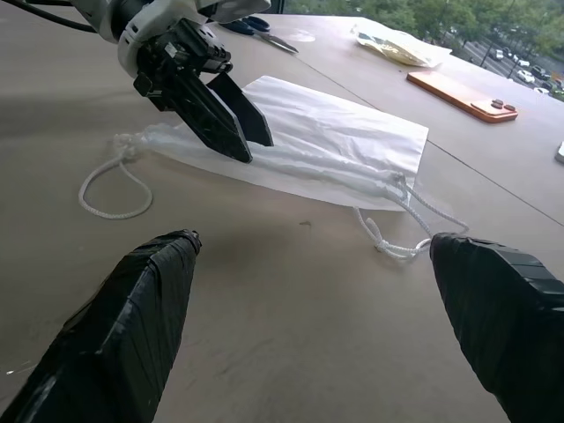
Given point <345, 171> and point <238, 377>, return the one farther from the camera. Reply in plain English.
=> Comparing how far point <345, 171> and point <238, 377> are from the camera, the farther is point <345, 171>.
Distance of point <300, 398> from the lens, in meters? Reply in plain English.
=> Point <300, 398> is at a depth of 0.147 meters.
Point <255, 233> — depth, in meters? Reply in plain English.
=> In camera coordinates, point <255, 233> has a depth of 0.220 meters.
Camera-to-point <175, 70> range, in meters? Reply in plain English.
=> Seen from the camera, point <175, 70> lies at a depth of 0.223 meters.
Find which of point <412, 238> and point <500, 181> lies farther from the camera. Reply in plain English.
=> In terms of distance to the camera, between point <412, 238> and point <500, 181> the larger belongs to point <500, 181>.
